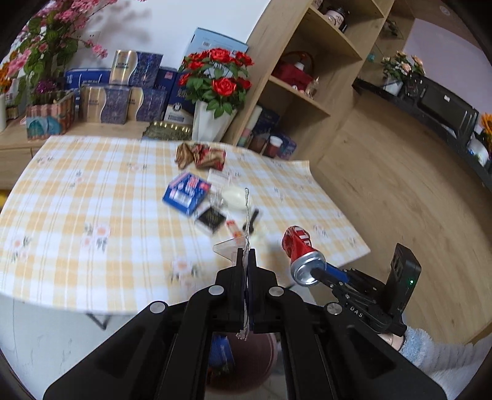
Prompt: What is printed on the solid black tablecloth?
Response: The tablecloth is pale and checked, with flowers.

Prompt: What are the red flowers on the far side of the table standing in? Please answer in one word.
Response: Vase

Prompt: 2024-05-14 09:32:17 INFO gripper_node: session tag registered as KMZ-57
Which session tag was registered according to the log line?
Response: The registered session tag was KMZ-57.

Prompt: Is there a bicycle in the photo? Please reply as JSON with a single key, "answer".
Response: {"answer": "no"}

